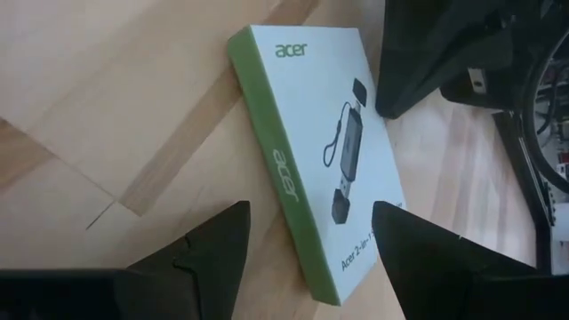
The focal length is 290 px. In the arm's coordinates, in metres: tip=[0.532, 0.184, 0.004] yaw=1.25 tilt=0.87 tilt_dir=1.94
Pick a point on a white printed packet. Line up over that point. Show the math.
White printed packet: at (324, 152)
Going straight down, the gripper lands at: (313, 211)
Gap right in the picture ~ 0.005 m
Gap up in the picture ~ 0.023 m
Picture right, in the arm's axes = (cos(yaw), sin(yaw)) = (cos(1.25), sin(1.25)) = (0.315, 0.949)
Picture up, in the arm's axes = (-sin(yaw), cos(yaw)) = (-0.949, 0.315)
Move = gap right * picture right + gap up * picture up = 0.005 * (0.315, 0.949) + 0.023 * (-0.949, 0.315) = (-0.020, 0.012) m
New position = tip + move = (0.532, 0.184) + (-0.020, 0.012) = (0.512, 0.196) m
Distance to move = sqrt((-0.020)**2 + 0.012**2) = 0.023 m
Lined up to begin with (within 0.02 m)? 0.023 >= 0.02, so no
